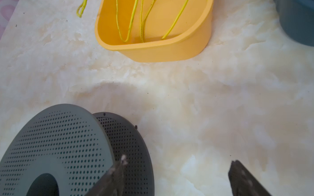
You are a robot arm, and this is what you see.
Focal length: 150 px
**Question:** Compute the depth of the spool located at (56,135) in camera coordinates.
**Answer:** about 193 mm

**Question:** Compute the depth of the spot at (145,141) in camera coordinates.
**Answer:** about 213 mm

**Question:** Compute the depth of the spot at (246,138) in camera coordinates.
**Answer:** about 156 mm

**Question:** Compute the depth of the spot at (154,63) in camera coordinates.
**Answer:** about 235 mm

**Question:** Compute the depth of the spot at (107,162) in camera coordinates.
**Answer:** about 151 mm

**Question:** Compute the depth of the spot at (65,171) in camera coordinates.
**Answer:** about 174 mm

